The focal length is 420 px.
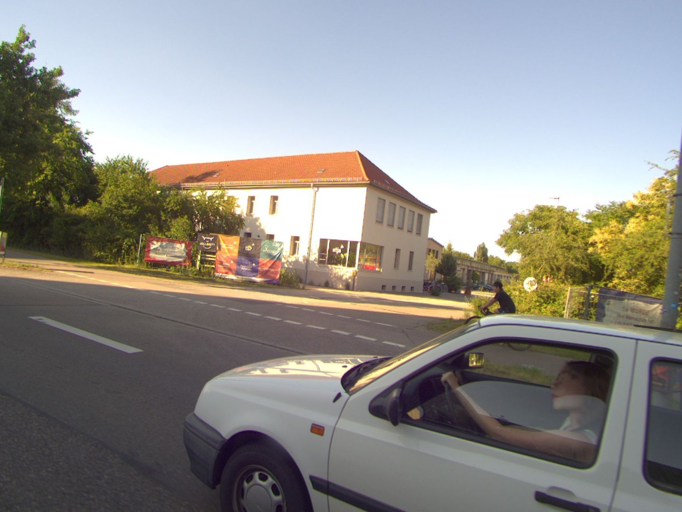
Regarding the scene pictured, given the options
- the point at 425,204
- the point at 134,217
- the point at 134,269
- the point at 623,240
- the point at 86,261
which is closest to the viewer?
the point at 623,240

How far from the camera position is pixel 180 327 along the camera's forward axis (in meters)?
8.44

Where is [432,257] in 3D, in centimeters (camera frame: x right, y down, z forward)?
(1493, 26, 7018)

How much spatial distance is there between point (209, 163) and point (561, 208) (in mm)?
42426

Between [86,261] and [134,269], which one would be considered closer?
[134,269]

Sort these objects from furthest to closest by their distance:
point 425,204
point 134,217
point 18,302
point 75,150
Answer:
point 425,204
point 75,150
point 134,217
point 18,302

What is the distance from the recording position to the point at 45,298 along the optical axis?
9.93 m

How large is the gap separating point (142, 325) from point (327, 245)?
30685 mm

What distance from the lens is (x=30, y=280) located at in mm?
12999

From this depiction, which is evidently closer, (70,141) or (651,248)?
(651,248)

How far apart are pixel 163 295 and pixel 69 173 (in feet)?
76.1

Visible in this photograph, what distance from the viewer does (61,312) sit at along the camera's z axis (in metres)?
8.19

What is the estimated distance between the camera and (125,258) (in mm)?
24057

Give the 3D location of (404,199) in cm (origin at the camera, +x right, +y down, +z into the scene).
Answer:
(561, -488, 3826)

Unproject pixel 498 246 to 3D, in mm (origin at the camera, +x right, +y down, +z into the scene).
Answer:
(9930, -557, 27371)

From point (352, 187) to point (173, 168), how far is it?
34745mm

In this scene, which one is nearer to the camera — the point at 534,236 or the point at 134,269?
the point at 134,269

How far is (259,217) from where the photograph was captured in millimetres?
39691

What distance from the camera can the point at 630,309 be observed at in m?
13.1

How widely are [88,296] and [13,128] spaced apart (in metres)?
10.7

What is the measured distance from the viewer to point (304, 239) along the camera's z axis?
1439 inches

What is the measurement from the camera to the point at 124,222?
1040 inches

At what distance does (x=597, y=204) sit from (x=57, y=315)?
91.9 ft
